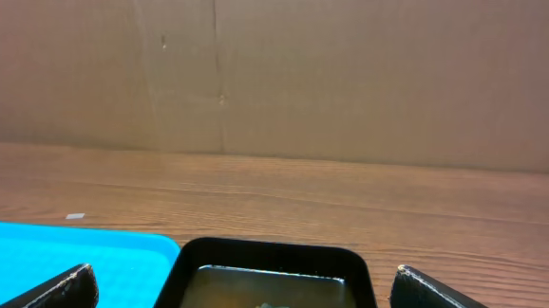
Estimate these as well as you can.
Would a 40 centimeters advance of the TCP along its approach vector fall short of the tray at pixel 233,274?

No

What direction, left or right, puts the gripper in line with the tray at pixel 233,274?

Left

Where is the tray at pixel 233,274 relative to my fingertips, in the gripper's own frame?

Left 1.1 centimeters, down 17.7 centimeters, forward 18.9 centimeters

